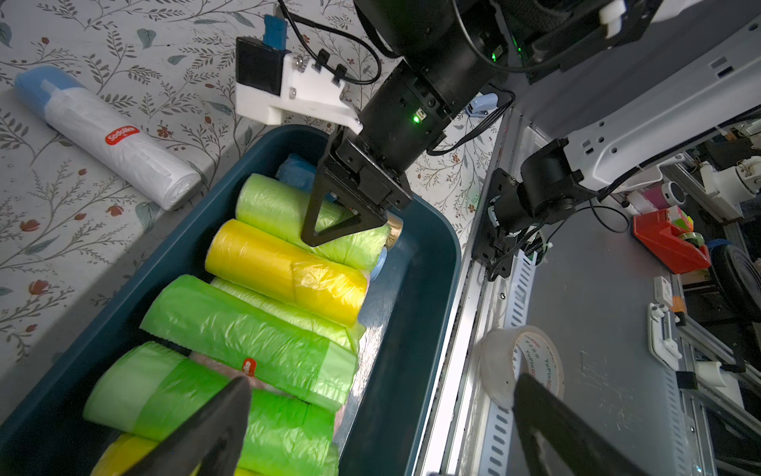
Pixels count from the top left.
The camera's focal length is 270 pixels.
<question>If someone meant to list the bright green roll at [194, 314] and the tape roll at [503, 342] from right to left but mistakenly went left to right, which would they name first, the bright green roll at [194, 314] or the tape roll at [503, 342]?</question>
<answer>the bright green roll</answer>
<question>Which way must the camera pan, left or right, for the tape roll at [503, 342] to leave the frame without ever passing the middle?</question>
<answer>left</answer>
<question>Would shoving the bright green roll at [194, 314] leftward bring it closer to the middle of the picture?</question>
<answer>no</answer>
